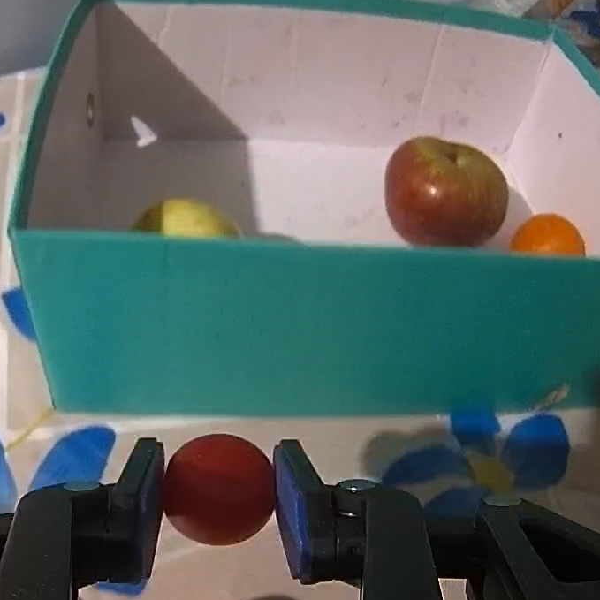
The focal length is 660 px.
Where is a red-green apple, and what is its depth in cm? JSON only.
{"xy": [444, 193], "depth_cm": 32.1}
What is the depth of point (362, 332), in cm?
24.3
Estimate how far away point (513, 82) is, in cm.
38.4
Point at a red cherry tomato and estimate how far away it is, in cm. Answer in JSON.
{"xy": [219, 485], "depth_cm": 12.7}
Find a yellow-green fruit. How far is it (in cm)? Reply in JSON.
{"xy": [194, 214], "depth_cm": 28.5}
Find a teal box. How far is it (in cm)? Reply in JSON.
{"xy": [268, 106], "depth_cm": 40.5}
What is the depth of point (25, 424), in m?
0.28
